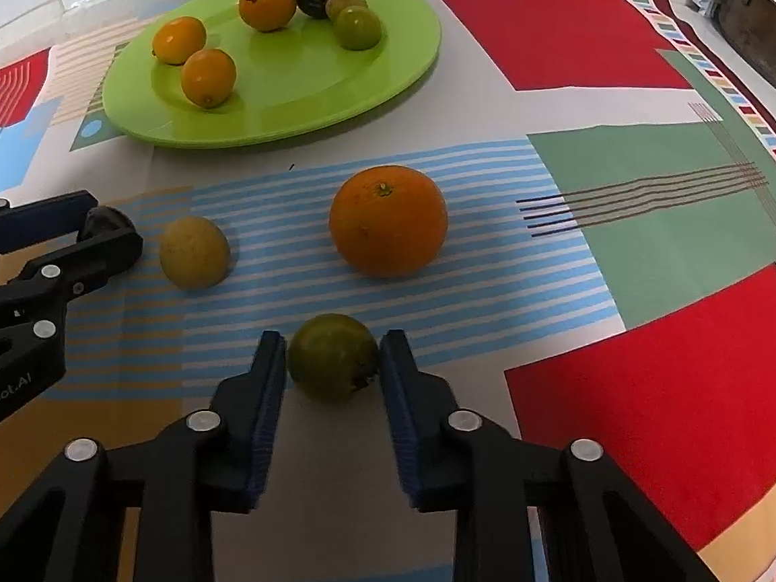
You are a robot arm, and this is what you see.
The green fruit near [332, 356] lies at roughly 113 mm from the camera.
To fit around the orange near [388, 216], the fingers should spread 41 mm.
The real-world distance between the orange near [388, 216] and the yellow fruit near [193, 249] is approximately 70 mm.
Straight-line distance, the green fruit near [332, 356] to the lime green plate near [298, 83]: 166 mm.
